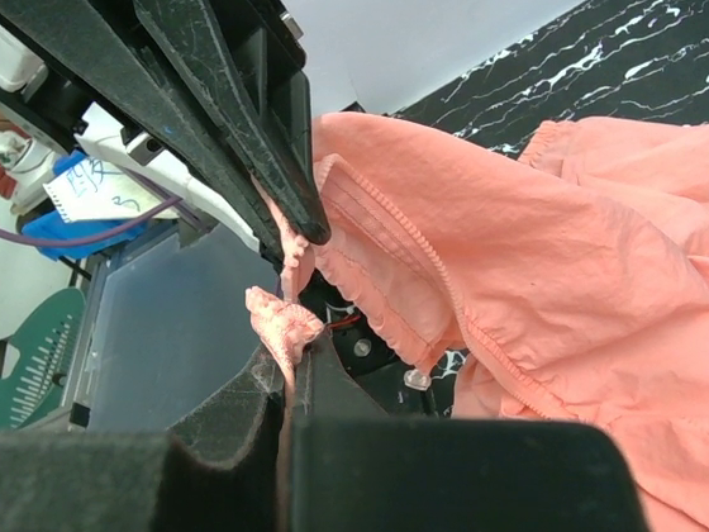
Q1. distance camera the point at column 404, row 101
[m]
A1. about 0.761 m

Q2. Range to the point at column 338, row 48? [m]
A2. about 0.723 m

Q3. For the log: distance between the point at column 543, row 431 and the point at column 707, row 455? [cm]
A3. about 34.3 cm

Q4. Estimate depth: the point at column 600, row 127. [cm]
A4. about 51.5 cm

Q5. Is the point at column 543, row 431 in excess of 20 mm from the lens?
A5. yes

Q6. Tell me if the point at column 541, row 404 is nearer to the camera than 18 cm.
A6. no

